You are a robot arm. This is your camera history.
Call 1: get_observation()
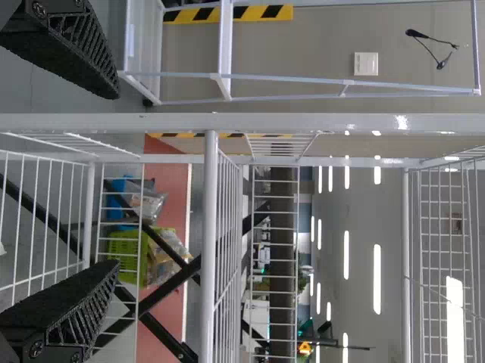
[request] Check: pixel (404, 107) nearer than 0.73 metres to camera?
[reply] no
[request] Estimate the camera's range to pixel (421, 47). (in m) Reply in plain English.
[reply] From the lens, pixel (421, 47) is about 1.49 metres away.
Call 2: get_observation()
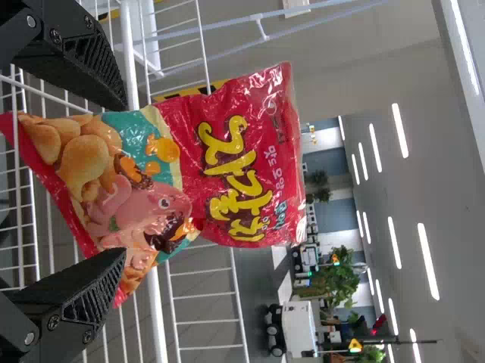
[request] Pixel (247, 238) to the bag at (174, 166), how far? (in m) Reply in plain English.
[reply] Pixel (247, 238) and the bag at (174, 166) are 0.09 metres apart.
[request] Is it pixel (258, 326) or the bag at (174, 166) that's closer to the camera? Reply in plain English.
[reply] Between pixel (258, 326) and the bag at (174, 166), the one that comes first in depth is the bag at (174, 166).
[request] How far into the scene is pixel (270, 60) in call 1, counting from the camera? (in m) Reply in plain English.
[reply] The estimated depth of pixel (270, 60) in call 1 from the camera is 1.58 metres.
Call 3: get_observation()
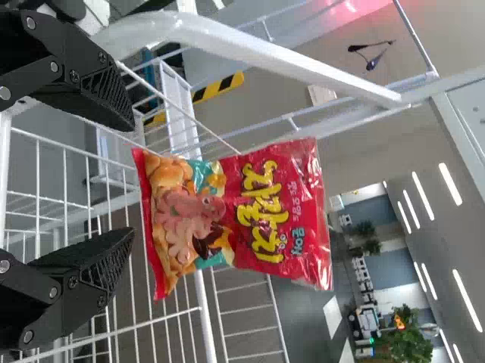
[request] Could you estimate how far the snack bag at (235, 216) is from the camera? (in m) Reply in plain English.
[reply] Relative to the camera, the snack bag at (235, 216) sits at a depth of 0.30 metres.
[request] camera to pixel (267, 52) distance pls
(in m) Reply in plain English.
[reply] The camera sees pixel (267, 52) at a depth of 0.22 metres.
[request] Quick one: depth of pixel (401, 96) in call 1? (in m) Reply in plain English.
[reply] The range from the camera to pixel (401, 96) in call 1 is 1.46 metres.
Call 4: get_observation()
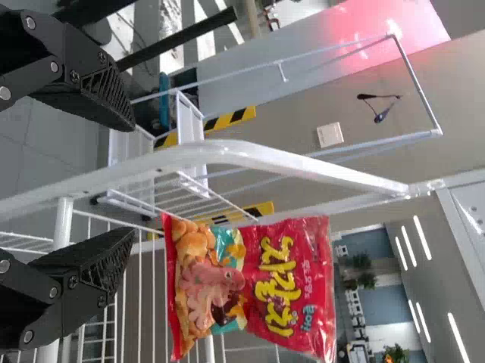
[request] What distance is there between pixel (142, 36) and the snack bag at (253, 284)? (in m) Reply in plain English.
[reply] The vector from pixel (142, 36) to the snack bag at (253, 284) has a length of 2.50 metres.
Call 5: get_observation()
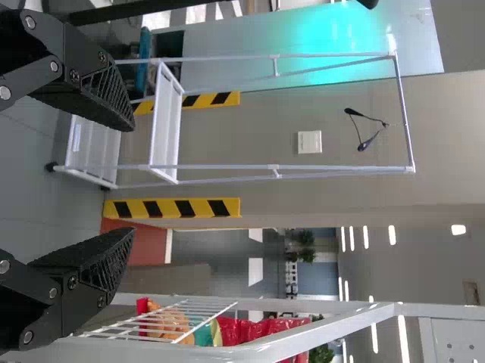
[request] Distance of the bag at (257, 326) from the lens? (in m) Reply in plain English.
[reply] From the lens, the bag at (257, 326) is about 0.38 metres away.
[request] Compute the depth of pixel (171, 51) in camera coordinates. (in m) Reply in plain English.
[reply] The scene depth at pixel (171, 51) is 1.98 metres.
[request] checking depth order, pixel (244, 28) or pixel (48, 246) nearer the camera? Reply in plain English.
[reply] In this photo, of pixel (244, 28) and pixel (48, 246), the one closer to the camera is pixel (48, 246).
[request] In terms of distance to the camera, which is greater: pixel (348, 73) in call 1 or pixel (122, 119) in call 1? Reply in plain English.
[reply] For pixel (348, 73) in call 1 versus pixel (122, 119) in call 1, the deeper object is pixel (348, 73) in call 1.
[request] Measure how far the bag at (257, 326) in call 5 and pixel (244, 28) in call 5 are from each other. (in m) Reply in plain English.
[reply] The segment joining the bag at (257, 326) in call 5 and pixel (244, 28) in call 5 has a length of 1.86 metres.
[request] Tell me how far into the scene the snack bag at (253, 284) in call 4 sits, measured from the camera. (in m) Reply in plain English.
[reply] The snack bag at (253, 284) in call 4 is at a depth of 0.33 metres.
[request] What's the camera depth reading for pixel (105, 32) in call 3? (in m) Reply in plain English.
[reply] From the lens, pixel (105, 32) in call 3 is about 0.19 metres away.
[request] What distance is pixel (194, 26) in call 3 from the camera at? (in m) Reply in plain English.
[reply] The distance from the camera to pixel (194, 26) in call 3 is 0.19 metres.
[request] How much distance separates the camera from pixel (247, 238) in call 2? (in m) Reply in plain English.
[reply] The z-distance from the camera to pixel (247, 238) in call 2 is 0.26 metres.
